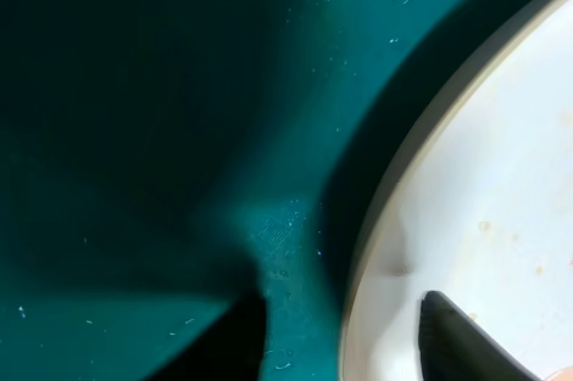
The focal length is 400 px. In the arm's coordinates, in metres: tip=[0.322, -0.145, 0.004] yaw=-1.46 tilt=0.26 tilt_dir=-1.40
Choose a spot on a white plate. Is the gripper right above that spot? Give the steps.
White plate: pixel (554, 216)
Spot straight below the gripper: (330, 279)
Offset right in the image ≈ 0.067 m
Offset up in the image ≈ 0.011 m
Image right, in the arm's axes = (cos(yaw), sin(yaw)) = (cos(-1.46), sin(-1.46)) = (0.111, -0.994)
Image up, in the arm's axes = (-sin(yaw), cos(yaw)) = (0.994, 0.111)
Move = offset right · image right + offset up · image up = 0.067 · (0.111, -0.994) + 0.011 · (0.994, 0.111) = (0.018, -0.065) m
Goal = tip + move = (0.322, -0.145) + (0.018, -0.065) = (0.340, -0.210) m
Distance to move = √(0.018² + (-0.065)²) = 0.067 m
Lined up (within 0.02 m)? 0.067 ≥ 0.02, so no
